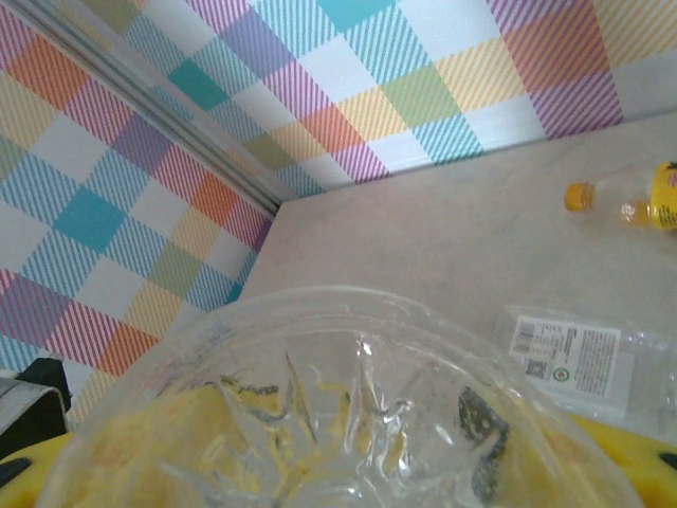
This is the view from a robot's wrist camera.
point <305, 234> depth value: 0.807 metres
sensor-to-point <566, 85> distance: 0.485 metres
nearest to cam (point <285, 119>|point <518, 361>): Point <518, 361>
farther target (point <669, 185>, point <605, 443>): Point <669, 185>
